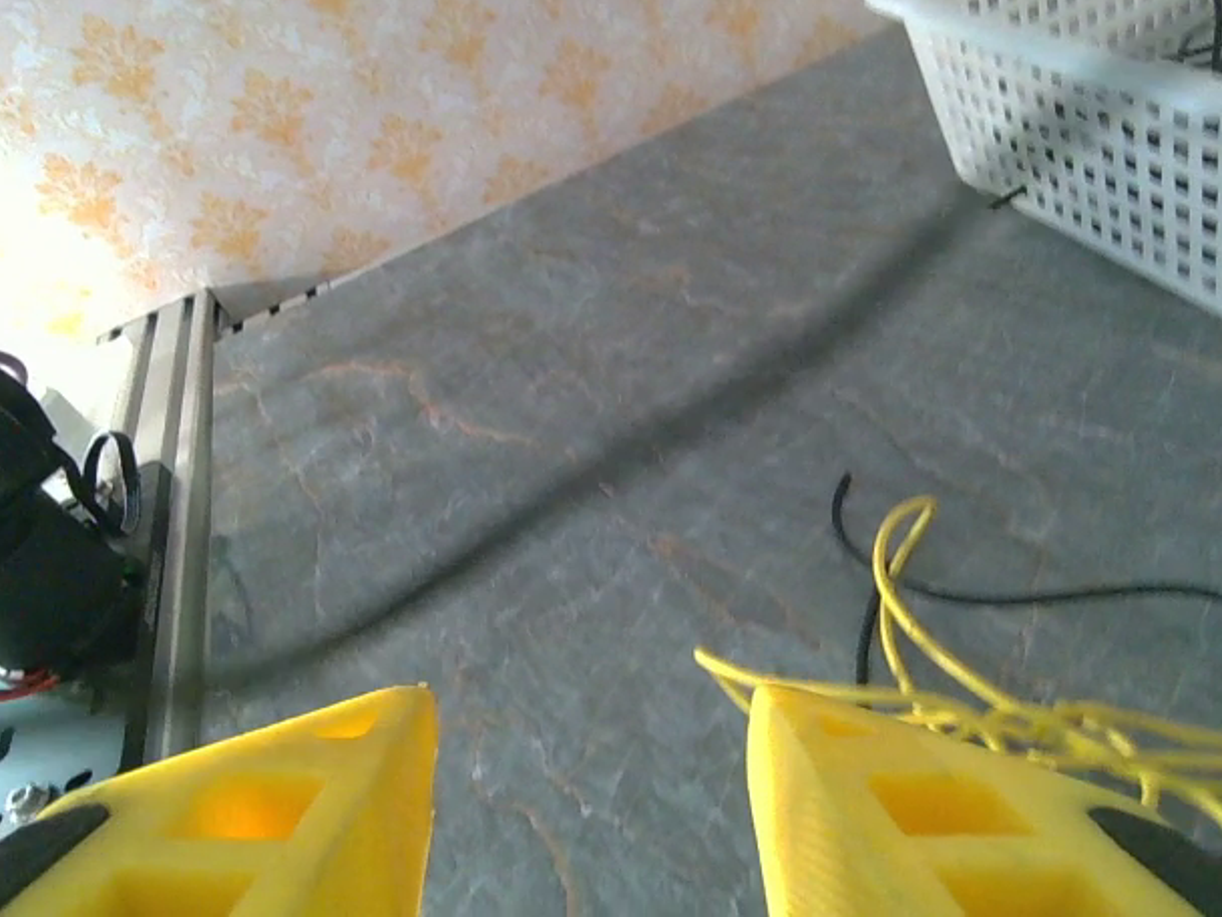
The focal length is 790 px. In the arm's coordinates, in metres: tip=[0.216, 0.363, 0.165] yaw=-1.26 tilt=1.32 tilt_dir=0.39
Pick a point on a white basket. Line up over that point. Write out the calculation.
White basket: at (1062, 101)
Going straight down, the gripper lands: below the picture
Offset right in the picture ≈ 0.164 m
Offset up in the picture ≈ 0.248 m
Picture right, in the arm's axes = (cos(yaw), sin(yaw)) = (cos(-1.26), sin(-1.26)) = (0.306, -0.952)
Picture up, in the arm's axes = (-sin(yaw), cos(yaw)) = (0.952, 0.306)
Move = offset right × picture right + offset up × picture up = 0.164 × (0.306, -0.952) + 0.248 × (0.952, 0.306) = (0.286, -0.080) m
Target = tip + move = (0.216, 0.363) + (0.286, -0.080) = (0.502, 0.283) m
Length of the move = √(0.286² + (-0.080)²) = 0.297 m
Lined up to begin with (within 0.02 m)? 0.297 ≥ 0.02, so no
